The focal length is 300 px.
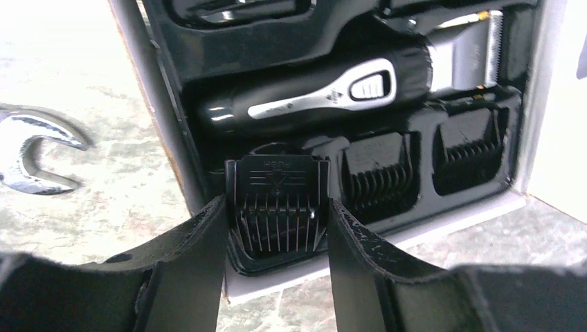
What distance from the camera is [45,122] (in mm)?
161

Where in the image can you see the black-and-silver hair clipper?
[311,93]

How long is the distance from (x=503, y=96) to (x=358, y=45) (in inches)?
3.91

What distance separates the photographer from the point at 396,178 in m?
0.18

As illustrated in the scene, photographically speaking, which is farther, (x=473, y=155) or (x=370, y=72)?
(x=473, y=155)

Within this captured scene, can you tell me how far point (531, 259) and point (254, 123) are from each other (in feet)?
1.21

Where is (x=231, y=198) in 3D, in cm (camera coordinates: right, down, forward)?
(-2.9, 1.5, 14.0)

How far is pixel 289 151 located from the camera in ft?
0.51

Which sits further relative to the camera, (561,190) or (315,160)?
(561,190)

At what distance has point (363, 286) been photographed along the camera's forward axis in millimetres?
65

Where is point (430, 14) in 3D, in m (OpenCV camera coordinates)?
(0.067, -0.075, 0.145)

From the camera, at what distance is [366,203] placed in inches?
7.00

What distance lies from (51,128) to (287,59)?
0.446 ft

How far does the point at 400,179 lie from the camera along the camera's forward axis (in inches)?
7.00

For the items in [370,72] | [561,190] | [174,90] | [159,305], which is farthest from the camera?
[561,190]

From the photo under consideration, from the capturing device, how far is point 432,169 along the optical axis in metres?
0.18

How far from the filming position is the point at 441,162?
18.0cm

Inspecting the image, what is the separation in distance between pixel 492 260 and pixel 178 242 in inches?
13.66
